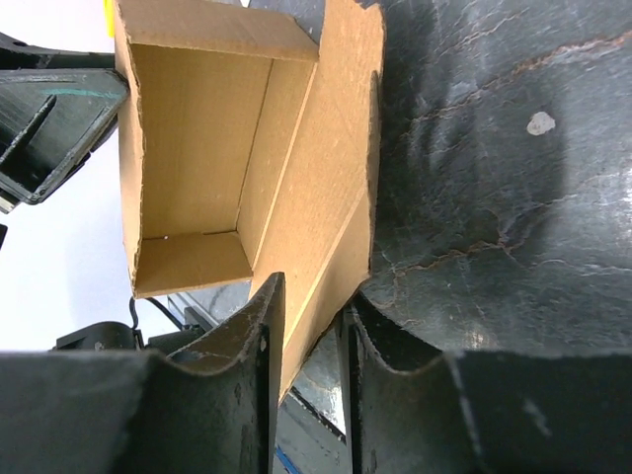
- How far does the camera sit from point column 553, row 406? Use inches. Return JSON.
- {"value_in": 1.2}
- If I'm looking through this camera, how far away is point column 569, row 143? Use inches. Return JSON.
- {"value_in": 3.8}
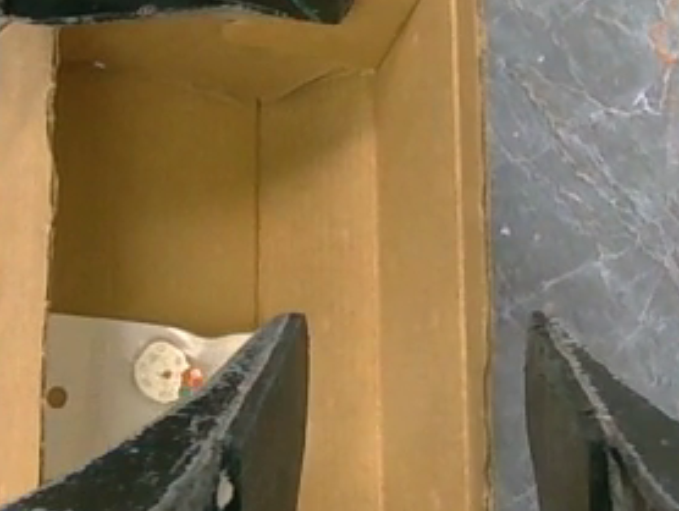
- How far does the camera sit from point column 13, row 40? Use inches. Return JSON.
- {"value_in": 9.9}
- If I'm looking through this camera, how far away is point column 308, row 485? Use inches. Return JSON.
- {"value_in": 11.5}
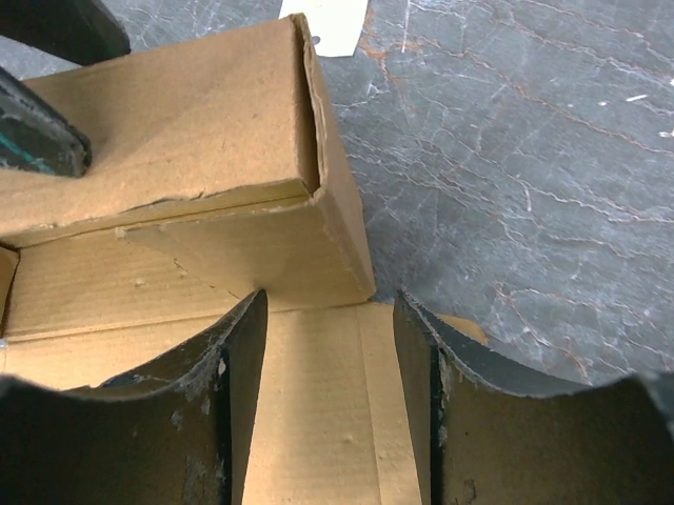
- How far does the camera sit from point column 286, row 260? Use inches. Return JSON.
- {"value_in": 4.5}
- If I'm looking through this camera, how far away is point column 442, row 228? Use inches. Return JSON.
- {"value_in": 6.8}
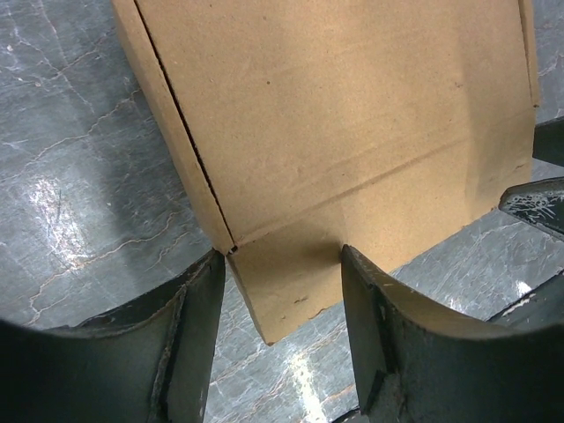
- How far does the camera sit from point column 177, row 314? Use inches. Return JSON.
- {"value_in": 3.3}
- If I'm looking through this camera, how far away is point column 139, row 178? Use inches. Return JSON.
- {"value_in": 6.2}
